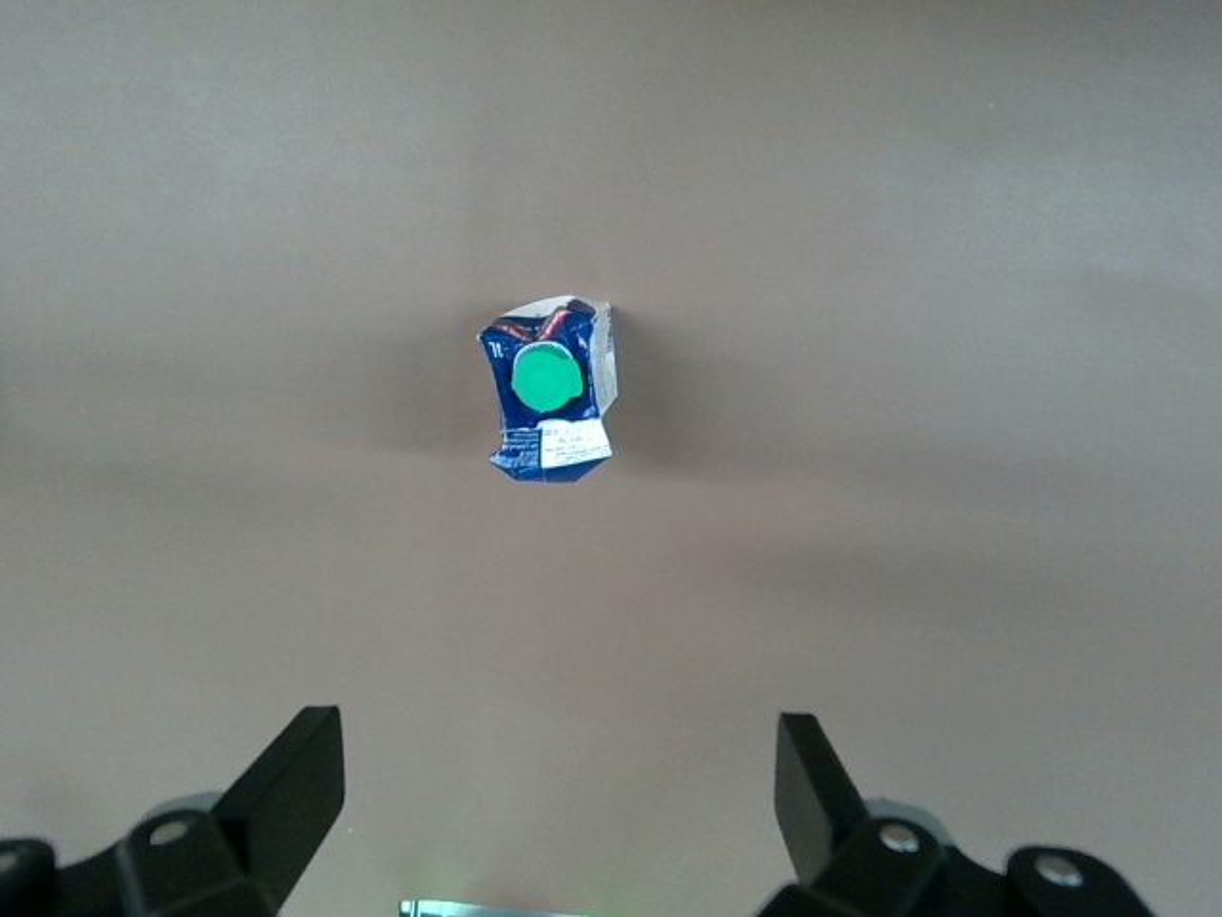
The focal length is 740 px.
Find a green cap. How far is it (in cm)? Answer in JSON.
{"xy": [545, 383], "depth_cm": 36.2}
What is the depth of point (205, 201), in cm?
52.3
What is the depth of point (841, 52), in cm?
49.7
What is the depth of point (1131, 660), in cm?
61.4
